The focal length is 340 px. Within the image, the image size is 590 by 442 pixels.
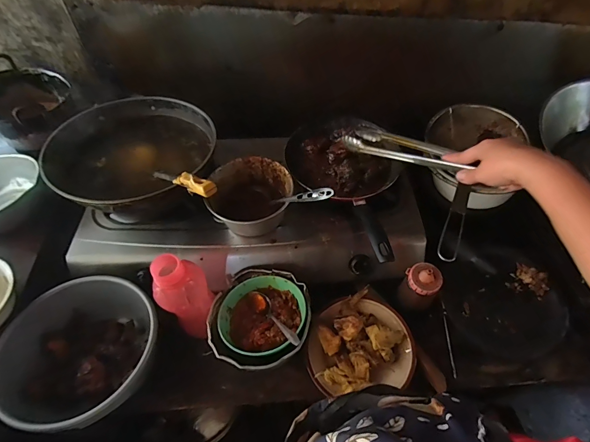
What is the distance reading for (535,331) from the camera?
0.656m

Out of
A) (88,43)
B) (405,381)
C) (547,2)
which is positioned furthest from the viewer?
(88,43)

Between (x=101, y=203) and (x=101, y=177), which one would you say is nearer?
(x=101, y=203)

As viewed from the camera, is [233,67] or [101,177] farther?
[233,67]

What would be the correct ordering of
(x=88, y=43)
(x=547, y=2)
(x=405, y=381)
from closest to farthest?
1. (x=405, y=381)
2. (x=547, y=2)
3. (x=88, y=43)

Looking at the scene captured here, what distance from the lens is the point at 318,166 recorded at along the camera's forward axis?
2.515ft

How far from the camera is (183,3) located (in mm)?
771

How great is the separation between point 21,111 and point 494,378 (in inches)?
42.27

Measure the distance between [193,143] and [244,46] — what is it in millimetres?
255

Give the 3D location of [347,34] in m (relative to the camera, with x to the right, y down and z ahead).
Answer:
(0.119, -0.411, 0.752)

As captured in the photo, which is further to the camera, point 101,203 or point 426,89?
point 426,89

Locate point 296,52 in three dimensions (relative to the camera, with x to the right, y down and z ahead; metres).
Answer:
(0.007, -0.382, 0.785)

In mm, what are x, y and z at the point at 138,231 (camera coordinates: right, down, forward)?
(-308, 22, 733)

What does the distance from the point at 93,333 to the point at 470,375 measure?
0.727 metres

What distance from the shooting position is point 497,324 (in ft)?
2.157

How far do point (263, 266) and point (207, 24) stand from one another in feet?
1.803

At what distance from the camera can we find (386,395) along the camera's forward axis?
1.391 feet

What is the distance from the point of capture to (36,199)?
704 millimetres

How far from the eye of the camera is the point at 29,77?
0.920m

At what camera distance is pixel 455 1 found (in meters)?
0.711

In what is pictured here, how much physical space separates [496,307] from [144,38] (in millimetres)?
983

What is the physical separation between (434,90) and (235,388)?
780mm

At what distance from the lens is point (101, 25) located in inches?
32.47
